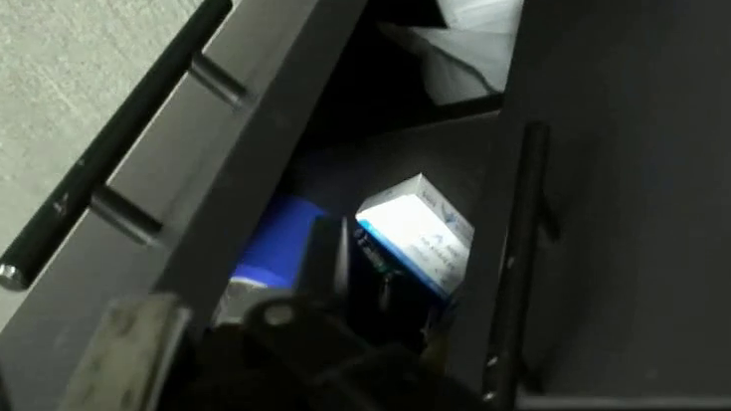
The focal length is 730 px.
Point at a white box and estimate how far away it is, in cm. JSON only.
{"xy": [407, 216], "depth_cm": 51.7}
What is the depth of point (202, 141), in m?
0.286
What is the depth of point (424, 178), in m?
0.516
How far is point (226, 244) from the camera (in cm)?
23.3
